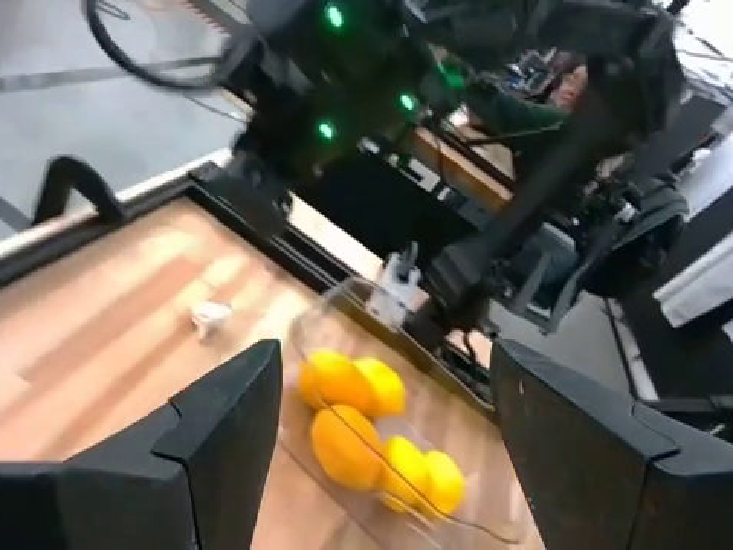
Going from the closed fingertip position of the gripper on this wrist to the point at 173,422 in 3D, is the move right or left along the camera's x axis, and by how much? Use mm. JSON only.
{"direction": "left", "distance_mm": 32}

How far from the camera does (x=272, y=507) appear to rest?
0.406 meters

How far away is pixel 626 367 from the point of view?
3.582 m

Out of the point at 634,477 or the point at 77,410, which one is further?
the point at 77,410

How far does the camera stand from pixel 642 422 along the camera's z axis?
0.229 ft

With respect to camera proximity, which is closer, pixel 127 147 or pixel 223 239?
pixel 223 239

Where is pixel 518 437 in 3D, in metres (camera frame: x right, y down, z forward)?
(0.028, 0.031, 0.093)

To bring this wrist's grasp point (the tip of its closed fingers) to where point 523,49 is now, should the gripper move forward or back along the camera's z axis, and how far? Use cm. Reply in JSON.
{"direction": "forward", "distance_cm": 22.6}

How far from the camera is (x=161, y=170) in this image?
7.112ft

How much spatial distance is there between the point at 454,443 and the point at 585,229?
4.324 ft

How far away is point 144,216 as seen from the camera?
0.564m

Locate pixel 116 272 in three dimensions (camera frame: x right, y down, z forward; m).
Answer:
(-0.251, -0.002, 0.485)

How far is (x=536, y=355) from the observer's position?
0.097 m

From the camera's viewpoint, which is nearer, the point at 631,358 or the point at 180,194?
the point at 180,194

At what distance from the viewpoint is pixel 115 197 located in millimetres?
507

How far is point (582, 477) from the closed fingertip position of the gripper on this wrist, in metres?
0.045

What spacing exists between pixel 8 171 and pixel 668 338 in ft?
12.656

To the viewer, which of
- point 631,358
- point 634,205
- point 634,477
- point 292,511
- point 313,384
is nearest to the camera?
point 634,477

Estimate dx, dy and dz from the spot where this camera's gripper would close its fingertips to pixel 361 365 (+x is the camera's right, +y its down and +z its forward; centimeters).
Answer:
(-1.2, 7.6, 41.5)

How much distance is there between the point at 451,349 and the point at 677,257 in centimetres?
378.5

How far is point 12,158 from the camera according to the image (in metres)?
1.724

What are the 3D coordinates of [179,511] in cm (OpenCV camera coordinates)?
(-2.2, 2.7, 5.6)

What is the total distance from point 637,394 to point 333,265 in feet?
10.780

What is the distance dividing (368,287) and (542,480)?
0.608 metres

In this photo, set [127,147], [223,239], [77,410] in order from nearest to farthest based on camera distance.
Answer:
[77,410], [223,239], [127,147]

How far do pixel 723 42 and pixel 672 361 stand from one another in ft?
9.476

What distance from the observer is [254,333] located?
1.760 feet
